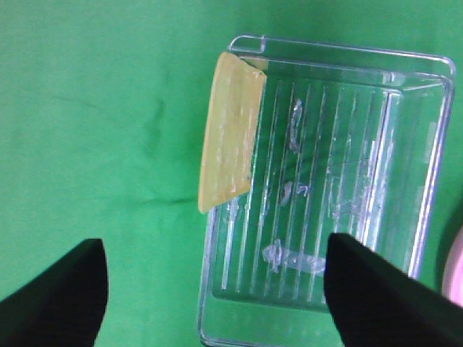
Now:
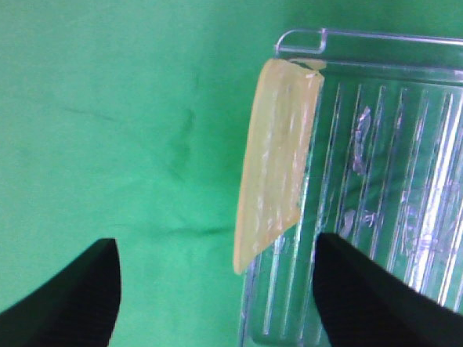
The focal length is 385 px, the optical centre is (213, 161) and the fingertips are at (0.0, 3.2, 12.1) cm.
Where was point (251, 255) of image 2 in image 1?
[212, 205]
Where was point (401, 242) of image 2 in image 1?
[328, 207]
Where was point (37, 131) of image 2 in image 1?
[28, 116]
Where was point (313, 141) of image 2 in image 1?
[259, 126]
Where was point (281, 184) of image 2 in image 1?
[235, 156]
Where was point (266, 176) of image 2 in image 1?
[222, 145]
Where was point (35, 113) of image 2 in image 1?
[27, 101]
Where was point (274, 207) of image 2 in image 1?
[229, 174]
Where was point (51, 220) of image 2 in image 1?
[39, 194]
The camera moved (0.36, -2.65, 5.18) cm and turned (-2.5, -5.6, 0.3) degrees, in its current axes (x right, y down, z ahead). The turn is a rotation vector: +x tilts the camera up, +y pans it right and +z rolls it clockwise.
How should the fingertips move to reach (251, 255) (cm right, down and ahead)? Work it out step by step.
Same point in image 1: (212, 205)
Lens distortion: small
Without the rotation = (212, 205) rotated by (2.5, 5.6, -0.3) degrees = (250, 188)
Shift in y = 188 - 255 = -67 px
Pixels from centre = 188 - 161 = 27 px
Depth = (focal length · move down - pixels from centre · move ahead) / shift = (385 · (-2.65) - 27 · 5.18) / (-67) = (-1020.25 - 139.86) / (-67) = -1160.11 / (-67) = 17.3 cm
Right of the camera = (x - centre x) · depth / focal length = (251 - 213) · 17.3 / 385 = 1.7 cm
Down from the camera = (y - centre y) · depth / focal length = (255 - 161) · 17.3 / 385 = 4.2 cm
From the fingertips = (right, down, depth) - fingertips = (1.7, 4.2, 17.3) - (0.0, 3.2, 12.1) = (1.7, 1.0, 5.2) cm
Between the fingers? no
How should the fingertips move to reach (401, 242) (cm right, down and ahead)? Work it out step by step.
Same point in image 1: (328, 207)
Lens distortion: small
Without the rotation = (328, 207) rotated by (2.5, 5.6, -0.3) degrees = (370, 191)
Shift in y = 191 - 242 = -51 px
Pixels from centre = 191 - 161 = 30 px
Depth = (focal length · move down - pixels from centre · move ahead) / shift = (385 · (-2.65) - 30 · 5.18) / (-51) = (-1020.25 - 155.4) / (-51) = -1175.65 / (-51) = 23.1 cm
Right of the camera ≈ 11.1 cm
Down from the camera ≈ 4.8 cm
From the fingertips = (right, down, depth) - fingertips = (11.1, 4.8, 23.1) - (0.0, 3.2, 12.1) = (11.1, 1.6, 11.0) cm
Between the fingers? no
